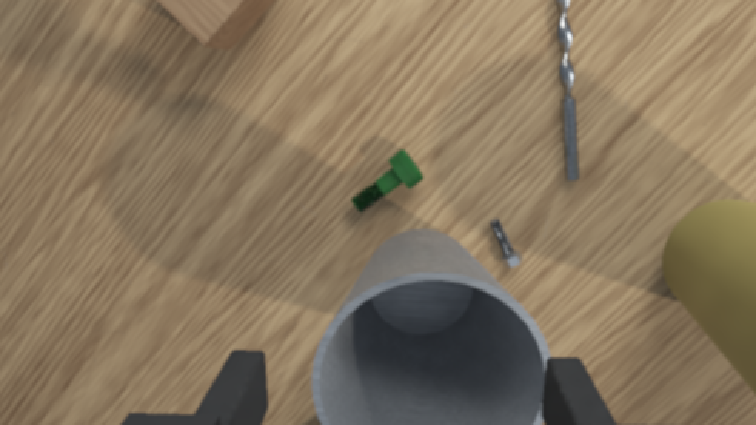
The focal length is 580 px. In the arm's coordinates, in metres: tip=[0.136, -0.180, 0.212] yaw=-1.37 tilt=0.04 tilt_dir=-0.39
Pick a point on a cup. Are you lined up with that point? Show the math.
Cup: pixel (430, 367)
Going straight down, the gripper lands at: (401, 242)
Gap right in the picture ~ 0.016 m
Gap up in the picture ~ -0.058 m
Picture right, in the arm's axes = (cos(yaw), sin(yaw)) = (cos(-1.37), sin(-1.37)) = (0.199, -0.980)
Picture up, in the arm's axes = (-sin(yaw), cos(yaw)) = (0.980, 0.199)
Move = gap right * picture right + gap up * picture up = 0.016 * (0.199, -0.980) + (-0.058) * (0.980, 0.199) = (-0.054, -0.027) m
Goal = tip + move = (0.136, -0.180) + (-0.054, -0.027) = (0.082, -0.207) m
Distance to move = sqrt((-0.054)**2 + (-0.027)**2) = 0.060 m
Lined up (within 0.02 m)? 0.060 >= 0.02, so no
